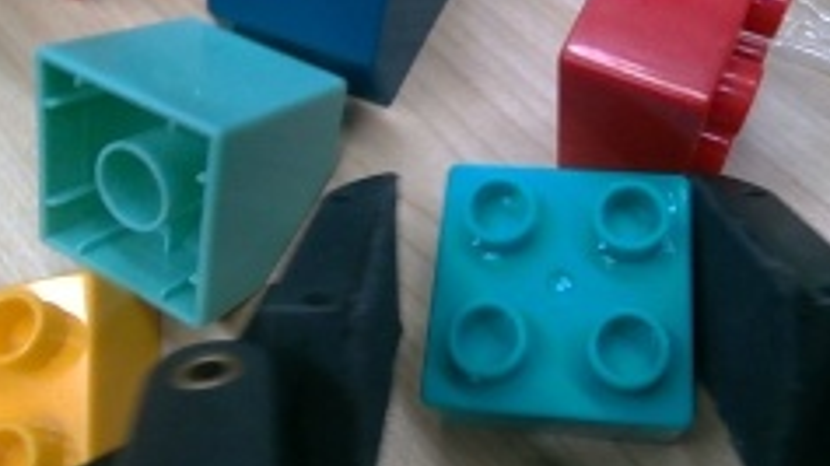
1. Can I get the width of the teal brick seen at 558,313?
Approximately 2.8cm
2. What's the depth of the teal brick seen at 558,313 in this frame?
Approximately 8.4cm
